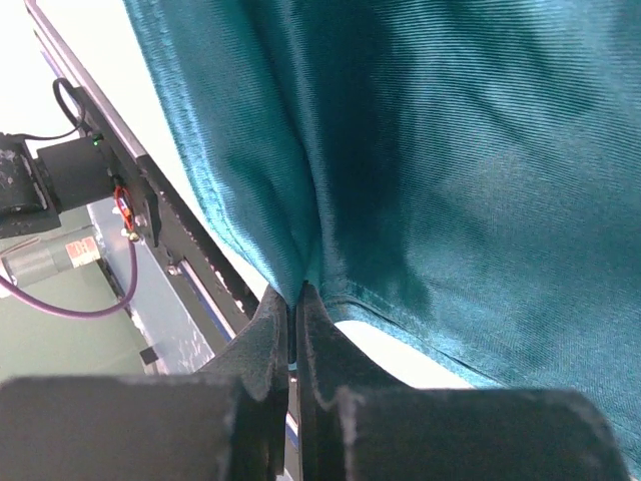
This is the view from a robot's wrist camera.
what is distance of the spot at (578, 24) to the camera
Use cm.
8.0 cm

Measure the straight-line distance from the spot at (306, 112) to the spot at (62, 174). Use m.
0.338 m

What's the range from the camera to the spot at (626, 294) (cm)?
9.5 cm

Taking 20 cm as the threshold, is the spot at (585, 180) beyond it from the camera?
no

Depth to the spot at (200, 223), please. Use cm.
32.0 cm

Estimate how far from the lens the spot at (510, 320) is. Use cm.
12.6 cm

